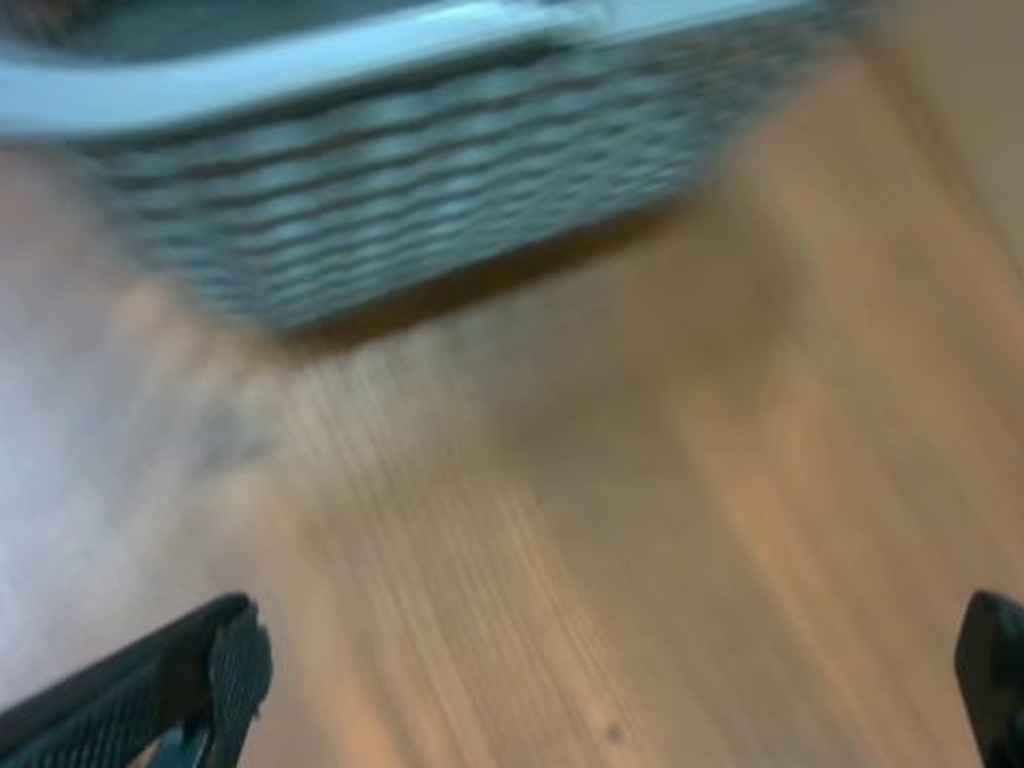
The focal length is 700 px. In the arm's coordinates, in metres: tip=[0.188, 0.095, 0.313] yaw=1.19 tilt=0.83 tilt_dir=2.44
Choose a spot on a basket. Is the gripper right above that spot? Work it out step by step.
Basket: pixel (329, 148)
Where the gripper would land: (416, 618)
Gap right in the image ≈ -0.057 m
Gap up in the image ≈ 0.138 m
Image right, in the arm's axes = (cos(yaw), sin(yaw)) = (cos(1.19), sin(1.19)) = (0.372, 0.928)
Image up, in the arm's axes = (-sin(yaw), cos(yaw)) = (-0.928, 0.372)
Move = gap right × image right + gap up × image up = -0.057 × (0.372, 0.928) + 0.138 × (-0.928, 0.372) = (-0.149, -0.002) m
Target = tip + move = (0.188, 0.095) + (-0.149, -0.002) = (0.039, 0.093) m
Distance to move = √((-0.149)² + (-0.002)²) = 0.149 m
Lined up (within 0.02 m)? 0.149 ≥ 0.02, so no
